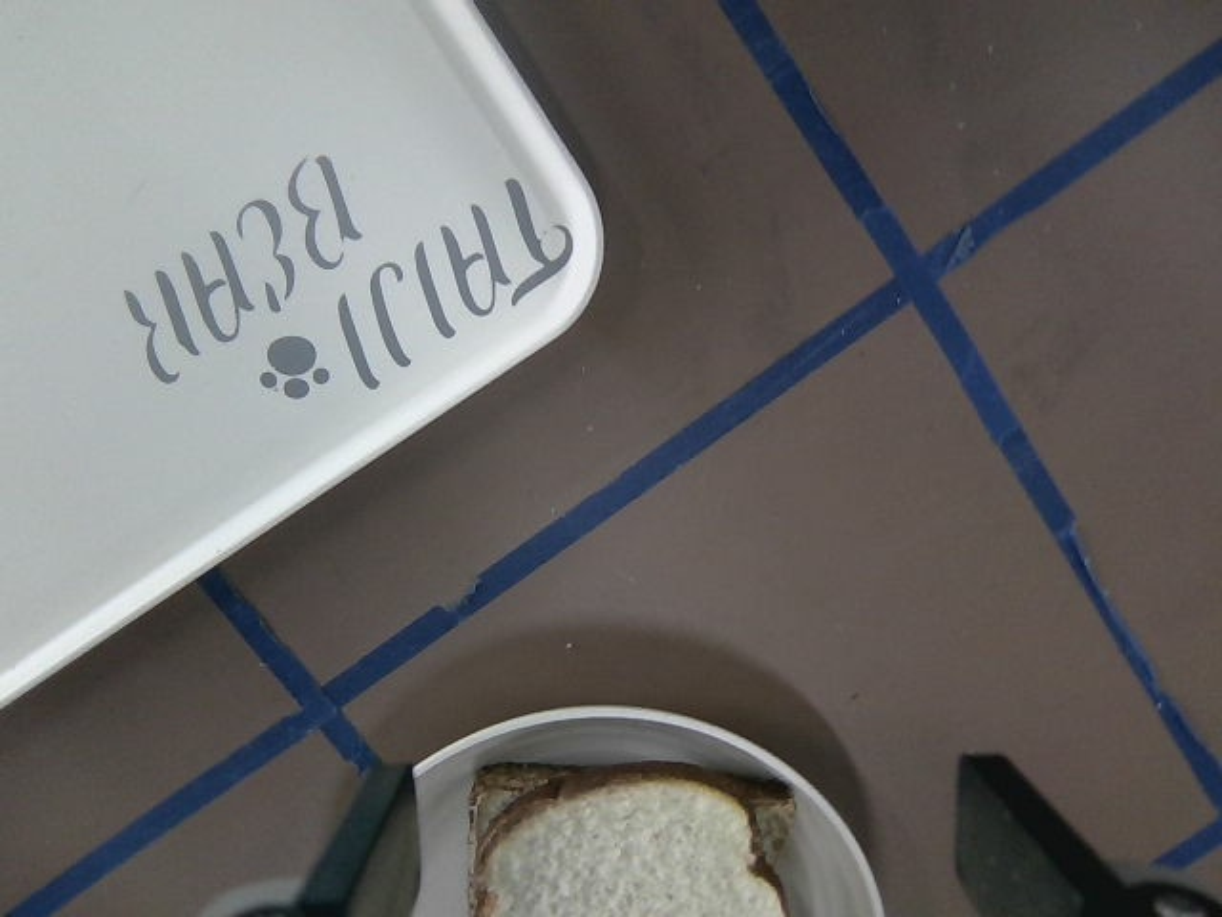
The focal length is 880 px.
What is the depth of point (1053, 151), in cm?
28.4
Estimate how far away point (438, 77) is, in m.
0.269
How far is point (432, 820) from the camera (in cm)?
29.4
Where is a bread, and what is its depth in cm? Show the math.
Position in the image: (652, 839)
Edge pixels: (472, 839), (783, 839)
Apparent span = 783 - 472 = 311 px
Physical span ≈ 10.7 cm
Distance = focal length * physical span / apparent span = 880 * 10.7 / 311 = 30.3 cm
